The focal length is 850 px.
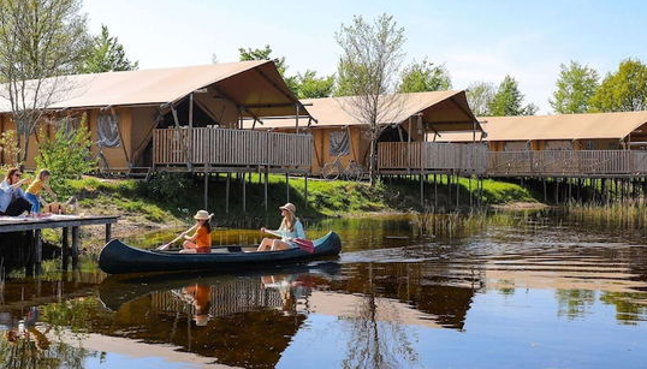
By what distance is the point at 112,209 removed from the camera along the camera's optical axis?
83.6 feet

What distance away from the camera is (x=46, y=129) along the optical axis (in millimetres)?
30949

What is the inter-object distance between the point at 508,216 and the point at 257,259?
65.8 feet

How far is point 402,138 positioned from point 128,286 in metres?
27.1

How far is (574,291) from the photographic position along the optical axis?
14639 mm

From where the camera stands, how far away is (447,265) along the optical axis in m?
18.4

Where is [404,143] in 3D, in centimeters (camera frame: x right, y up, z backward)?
(370, 187, -3904)

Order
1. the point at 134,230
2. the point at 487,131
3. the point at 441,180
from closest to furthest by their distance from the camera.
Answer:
the point at 134,230 < the point at 441,180 < the point at 487,131

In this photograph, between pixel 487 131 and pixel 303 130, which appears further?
pixel 487 131

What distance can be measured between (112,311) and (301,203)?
20862mm

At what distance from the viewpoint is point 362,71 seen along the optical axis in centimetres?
4094

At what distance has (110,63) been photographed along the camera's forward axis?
220ft

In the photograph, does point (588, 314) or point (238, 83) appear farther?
point (238, 83)

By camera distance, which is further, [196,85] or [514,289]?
[196,85]

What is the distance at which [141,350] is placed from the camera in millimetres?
10159

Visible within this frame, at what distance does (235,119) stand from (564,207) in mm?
18484

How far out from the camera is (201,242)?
53.8 feet

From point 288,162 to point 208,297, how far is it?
56.6ft

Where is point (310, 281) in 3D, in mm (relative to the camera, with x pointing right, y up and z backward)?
(-236, -1815, -15901)

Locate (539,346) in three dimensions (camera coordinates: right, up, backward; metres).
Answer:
(2.62, -1.97, -10.43)

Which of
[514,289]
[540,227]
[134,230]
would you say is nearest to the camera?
[514,289]

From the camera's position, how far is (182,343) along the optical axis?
10.5 meters

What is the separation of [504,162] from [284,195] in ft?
62.4
